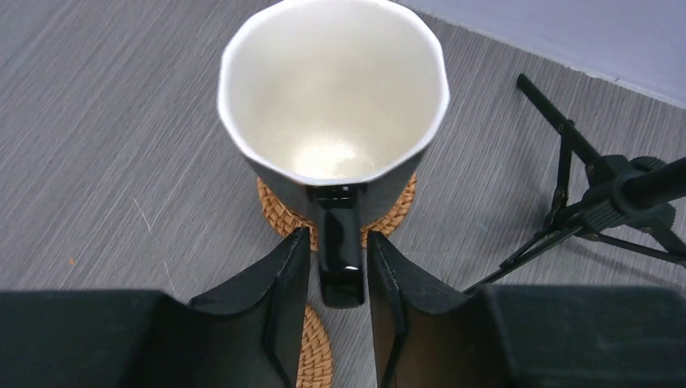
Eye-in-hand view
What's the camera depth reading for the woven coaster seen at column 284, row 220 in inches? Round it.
9 in
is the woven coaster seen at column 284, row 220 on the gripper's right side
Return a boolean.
False
